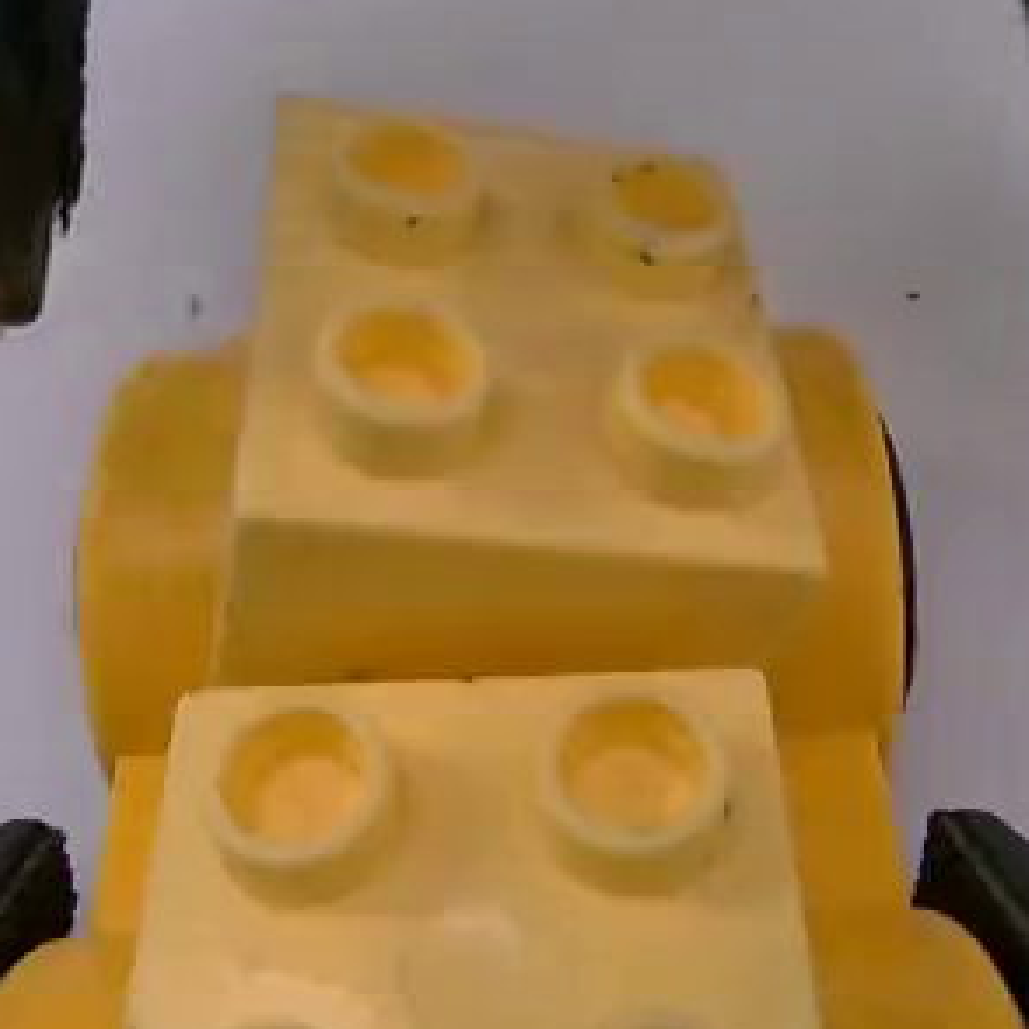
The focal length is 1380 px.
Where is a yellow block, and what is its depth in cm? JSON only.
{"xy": [474, 957], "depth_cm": 6.5}
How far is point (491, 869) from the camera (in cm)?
6.7
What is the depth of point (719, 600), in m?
0.078
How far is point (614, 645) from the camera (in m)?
0.079
